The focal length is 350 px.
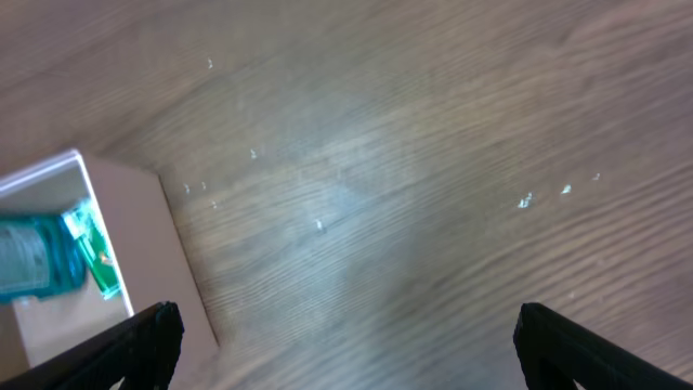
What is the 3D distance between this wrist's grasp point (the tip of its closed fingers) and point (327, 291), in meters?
0.250

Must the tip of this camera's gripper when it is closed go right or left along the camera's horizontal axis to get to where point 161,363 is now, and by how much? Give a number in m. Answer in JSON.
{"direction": "left", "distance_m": 0.045}

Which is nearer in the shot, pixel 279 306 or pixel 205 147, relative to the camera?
pixel 279 306

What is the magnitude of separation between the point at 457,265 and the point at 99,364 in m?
0.311

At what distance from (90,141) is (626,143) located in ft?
1.782

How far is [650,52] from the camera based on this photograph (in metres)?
0.345

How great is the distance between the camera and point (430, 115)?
0.351m

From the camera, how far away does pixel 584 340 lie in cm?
6.9

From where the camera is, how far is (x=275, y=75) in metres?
0.365

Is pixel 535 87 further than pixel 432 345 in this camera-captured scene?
Yes

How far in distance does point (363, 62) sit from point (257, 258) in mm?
225

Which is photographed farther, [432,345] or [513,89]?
[513,89]

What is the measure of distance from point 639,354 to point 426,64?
33.5cm

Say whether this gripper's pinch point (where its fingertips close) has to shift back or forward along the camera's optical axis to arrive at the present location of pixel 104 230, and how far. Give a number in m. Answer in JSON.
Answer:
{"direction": "forward", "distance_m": 0.156}

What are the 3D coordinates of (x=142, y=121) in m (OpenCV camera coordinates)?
(-0.212, -0.076, 0.368)

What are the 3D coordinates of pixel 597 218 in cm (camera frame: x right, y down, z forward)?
(24.1, 2.3, 33.1)

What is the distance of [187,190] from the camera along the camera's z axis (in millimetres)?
356

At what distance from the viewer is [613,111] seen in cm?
34.1

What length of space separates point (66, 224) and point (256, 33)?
0.272 metres

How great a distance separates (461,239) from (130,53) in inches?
15.69

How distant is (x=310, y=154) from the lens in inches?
13.92

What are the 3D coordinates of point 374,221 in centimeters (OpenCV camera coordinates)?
(3.0, 2.7, 34.2)

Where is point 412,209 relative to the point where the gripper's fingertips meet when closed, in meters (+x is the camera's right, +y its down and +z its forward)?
(0.067, -0.019, 0.247)

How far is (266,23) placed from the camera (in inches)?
14.67

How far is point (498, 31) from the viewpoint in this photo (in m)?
0.357
